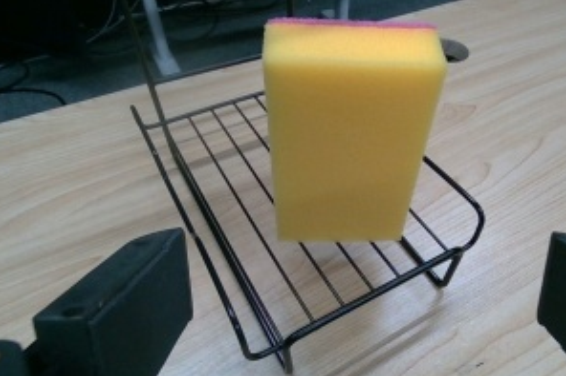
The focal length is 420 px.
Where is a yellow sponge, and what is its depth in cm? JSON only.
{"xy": [352, 71], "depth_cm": 15.0}
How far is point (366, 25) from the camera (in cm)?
16.1
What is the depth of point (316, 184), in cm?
19.4
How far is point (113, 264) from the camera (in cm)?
7.8
